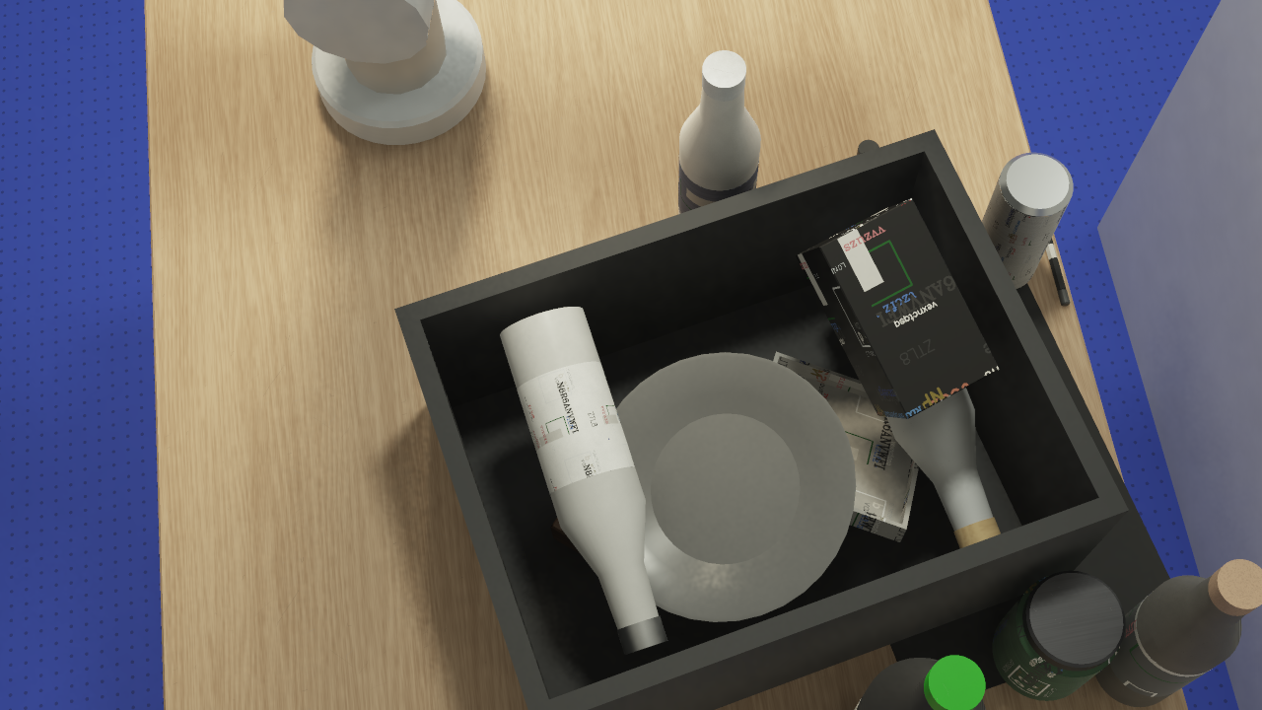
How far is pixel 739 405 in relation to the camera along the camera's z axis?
1086 mm

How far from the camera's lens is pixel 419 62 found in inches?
49.73

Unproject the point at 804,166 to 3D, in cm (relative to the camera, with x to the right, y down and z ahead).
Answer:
(14.3, -15.6, 129.5)

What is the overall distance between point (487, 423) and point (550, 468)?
0.180m

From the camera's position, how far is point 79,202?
2.239 meters

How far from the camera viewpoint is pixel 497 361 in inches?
45.86

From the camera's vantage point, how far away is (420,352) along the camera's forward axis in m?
1.050

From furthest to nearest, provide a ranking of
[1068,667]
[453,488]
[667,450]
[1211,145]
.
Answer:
[1211,145], [453,488], [667,450], [1068,667]

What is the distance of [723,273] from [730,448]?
15.1 centimetres

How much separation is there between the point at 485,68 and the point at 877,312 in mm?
478

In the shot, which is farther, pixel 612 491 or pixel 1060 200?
pixel 1060 200

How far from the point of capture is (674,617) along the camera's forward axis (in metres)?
1.145

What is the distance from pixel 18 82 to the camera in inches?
91.34

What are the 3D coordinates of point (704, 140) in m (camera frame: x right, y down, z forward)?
(0.052, -0.153, 1.117)

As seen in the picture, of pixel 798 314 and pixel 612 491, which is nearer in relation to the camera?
pixel 612 491

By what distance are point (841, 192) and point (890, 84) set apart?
249 mm

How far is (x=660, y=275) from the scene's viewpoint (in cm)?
113.1

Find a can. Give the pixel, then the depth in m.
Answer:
(1026, 211), 1.124 m

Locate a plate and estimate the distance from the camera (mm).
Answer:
(736,484), 1076 mm
